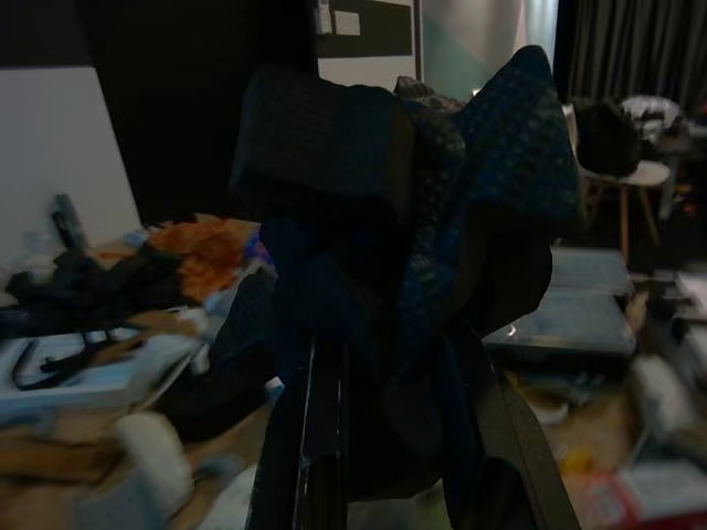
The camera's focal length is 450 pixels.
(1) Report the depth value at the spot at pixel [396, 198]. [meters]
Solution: The camera is 0.077 meters from the spot at pixel [396, 198].
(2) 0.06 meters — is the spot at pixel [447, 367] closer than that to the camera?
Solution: no
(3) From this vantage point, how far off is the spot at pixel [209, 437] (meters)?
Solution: The camera is 0.339 meters from the spot at pixel [209, 437].
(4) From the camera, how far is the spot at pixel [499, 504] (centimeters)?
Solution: Close to 6.8 centimeters.
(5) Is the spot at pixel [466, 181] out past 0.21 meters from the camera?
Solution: no
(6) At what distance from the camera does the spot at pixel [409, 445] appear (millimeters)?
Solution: About 88 millimeters.
